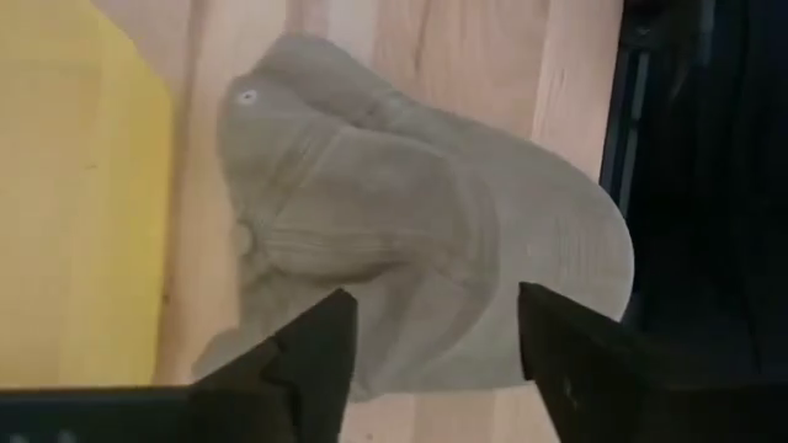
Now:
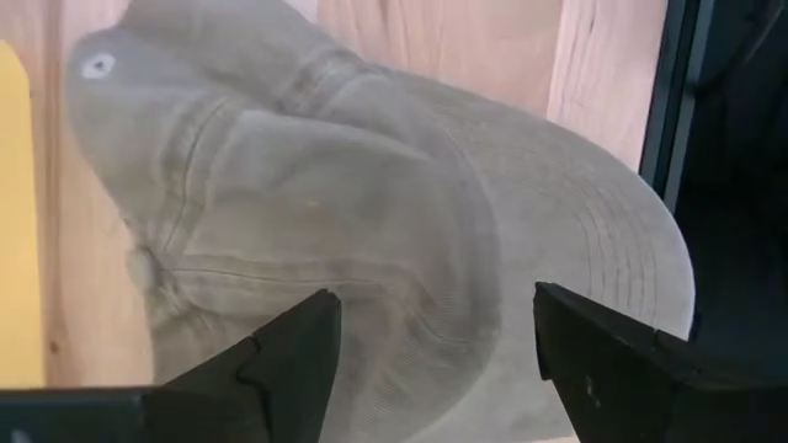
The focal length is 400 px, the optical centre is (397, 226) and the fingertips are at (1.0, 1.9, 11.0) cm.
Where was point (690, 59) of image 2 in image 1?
[632, 106]
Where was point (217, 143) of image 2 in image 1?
[322, 147]
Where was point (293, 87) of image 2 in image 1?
[367, 113]
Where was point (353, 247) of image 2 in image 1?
[396, 224]
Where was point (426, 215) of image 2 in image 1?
[445, 203]
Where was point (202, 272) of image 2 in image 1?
[286, 242]
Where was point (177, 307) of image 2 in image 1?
[263, 268]
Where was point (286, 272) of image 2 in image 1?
[347, 241]
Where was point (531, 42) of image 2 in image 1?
[519, 87]
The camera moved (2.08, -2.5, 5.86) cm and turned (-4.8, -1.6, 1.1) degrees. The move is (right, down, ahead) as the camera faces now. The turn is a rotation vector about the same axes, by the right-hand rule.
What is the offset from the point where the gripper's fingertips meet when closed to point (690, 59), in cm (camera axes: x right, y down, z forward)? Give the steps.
In image 1: (632, 106)
Lens distortion: small
With the camera's turn undone = (632, 106) rotated by (4.8, 1.6, -1.1) degrees = (652, 61)
Shift in x = 652 - 690 = -38 px
Pixels from centre = 652 - 397 = 255 px
Depth = (focal length * move right - pixels from centre * move ahead) / shift = (400 * 2.08 - 255 * 5.86) / (-38) = (832 - 1494.3) / (-38) = -662.3 / (-38) = 17.4 cm
Right of the camera ~ 12.9 cm
Down from the camera ~ -7.3 cm
From the fingertips = (right, down, depth) - fingertips = (12.9, -7.3, 17.4) - (1.0, 1.9, 11.0) = (11.9, -9.2, 6.4) cm
Would the fingertips close on that exact spot? no
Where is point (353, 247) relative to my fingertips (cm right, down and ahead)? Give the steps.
In image 1: (396, 224)
Lens distortion: small
With the camera's turn undone = (396, 224) rotated by (4.8, 1.6, -1.1) degrees = (407, 190)
Shift in y = 190 - 247 = -57 px
Pixels from centre = 190 - 226 = -36 px
Depth = (focal length * move down - pixels from centre * move ahead) / shift = (400 * (-2.5) - (-36) * 5.86) / (-57) = (-1000 - (-210.96)) / (-57) = -789.04 / (-57) = 13.8 cm
Right of the camera = (x - centre x) * depth / focal length = (353 - 397) * 13.8 / 400 = -1.5 cm
Down from the camera = (y - centre y) * depth / focal length = (247 - 226) * 13.8 / 400 = 0.7 cm
From the fingertips = (right, down, depth) - fingertips = (-1.5, 0.7, 13.8) - (1.0, 1.9, 11.0) = (-2.5, -1.2, 2.8) cm
Would the fingertips close on that exact spot? no
